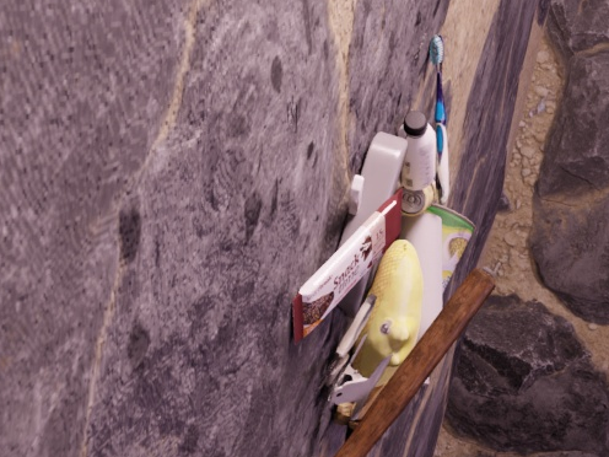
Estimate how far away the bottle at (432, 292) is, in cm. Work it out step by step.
Opposite edges: (406, 218), (415, 346)
Physical size across the line of sight ≈ 14.7 cm
Apparent size = √((415 - 406)² + (346 - 218)²) = 128 px
Focal length ≈ 1130 px
Distance from the camera = focal length · physical size / apparent size = 1130 · 14.7 / 128 = 129.8 cm
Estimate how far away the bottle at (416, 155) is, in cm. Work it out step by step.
Opposite edges: (420, 111), (417, 190)
Physical size across the line of sight ≈ 8.2 cm
Apparent size = √((420 - 417)² + (190 - 111)²) = 79 px
Distance from the camera = focal length · physical size / apparent size = 1130 · 8.2 / 79 = 117.3 cm
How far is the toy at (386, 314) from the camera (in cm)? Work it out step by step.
Opposite edges: (412, 245), (377, 385)
Physical size across the line of sight ≈ 15.8 cm
Apparent size = √((412 - 377)² + (385 - 245)²) = 144 px
Distance from the camera = focal length · physical size / apparent size = 1130 · 15.8 / 144 = 124.0 cm
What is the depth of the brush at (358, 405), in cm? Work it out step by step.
Opposite edges: (367, 377), (344, 422)
Physical size across the line of sight ≈ 5.9 cm
Apparent size = √((367 - 344)² + (422 - 377)²) = 51 px
Distance from the camera = focal length · physical size / apparent size = 1130 · 5.9 / 51 = 130.7 cm
